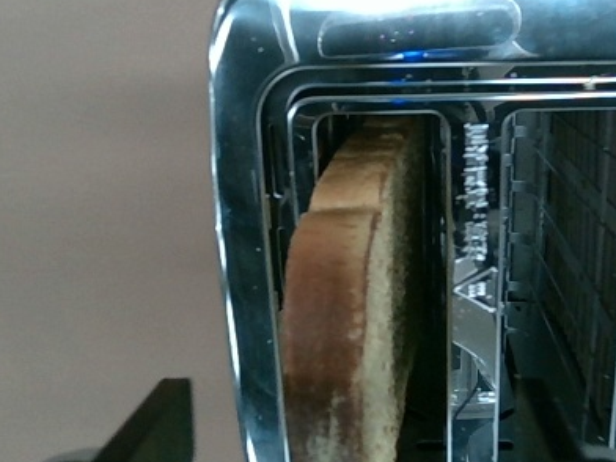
From the camera's view, can you rule out the toaster at 561,33 being to the left of the bread slice at 348,335? yes
Of left or right, which half of the picture contains the toaster at 561,33? right
